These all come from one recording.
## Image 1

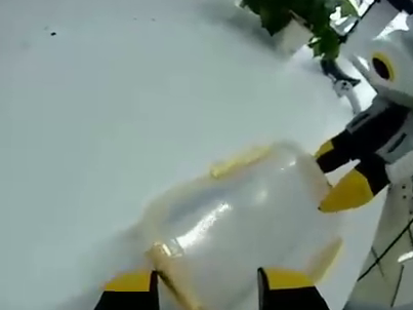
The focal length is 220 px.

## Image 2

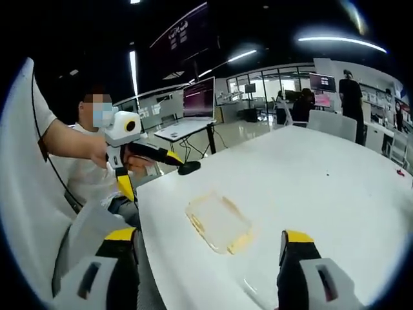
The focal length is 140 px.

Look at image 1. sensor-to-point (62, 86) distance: 8.5 inches
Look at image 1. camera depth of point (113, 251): 6.1 inches
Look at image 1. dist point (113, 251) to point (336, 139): 9.7 inches
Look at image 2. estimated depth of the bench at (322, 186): 12.2 inches
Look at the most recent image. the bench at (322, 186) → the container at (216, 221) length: 13.6 inches
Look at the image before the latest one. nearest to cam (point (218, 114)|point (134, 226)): point (134, 226)
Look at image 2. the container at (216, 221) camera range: 12.3 inches
